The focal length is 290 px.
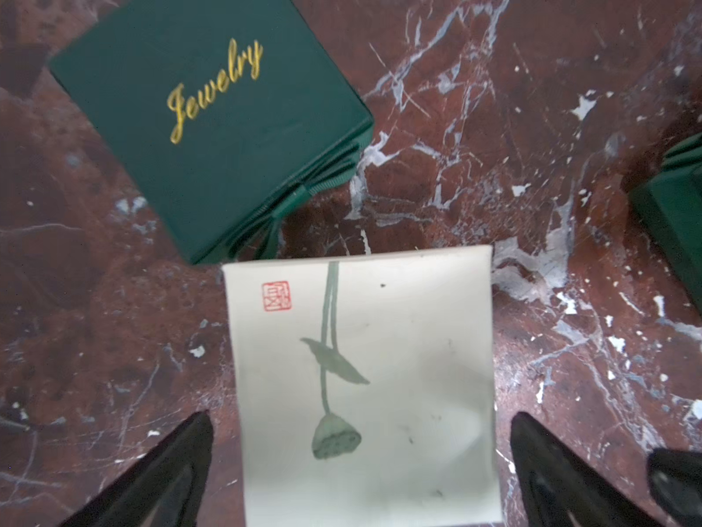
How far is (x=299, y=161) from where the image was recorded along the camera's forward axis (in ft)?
0.35

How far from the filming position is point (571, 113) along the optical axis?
0.14 metres

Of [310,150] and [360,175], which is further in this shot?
[360,175]

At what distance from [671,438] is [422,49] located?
0.22 meters

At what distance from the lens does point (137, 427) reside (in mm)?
146

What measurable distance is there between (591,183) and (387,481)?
15.6cm

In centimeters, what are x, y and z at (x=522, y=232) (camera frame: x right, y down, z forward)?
(8.5, -1.4, 14.2)

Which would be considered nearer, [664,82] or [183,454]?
[183,454]

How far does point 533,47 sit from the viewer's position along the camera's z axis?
0.462 feet

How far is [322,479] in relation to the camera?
98mm

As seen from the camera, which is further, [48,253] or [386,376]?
[48,253]

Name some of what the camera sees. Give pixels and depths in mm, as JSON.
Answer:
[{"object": "closed white box", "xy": [401, 366], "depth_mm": 97}]

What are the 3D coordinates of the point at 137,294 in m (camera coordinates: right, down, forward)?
(-0.101, 0.014, 0.145)

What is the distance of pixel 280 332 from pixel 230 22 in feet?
0.34

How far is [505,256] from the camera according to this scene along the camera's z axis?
143mm

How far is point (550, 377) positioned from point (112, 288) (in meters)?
0.22

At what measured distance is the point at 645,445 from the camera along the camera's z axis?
14.3 cm

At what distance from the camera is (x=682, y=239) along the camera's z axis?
12.3cm
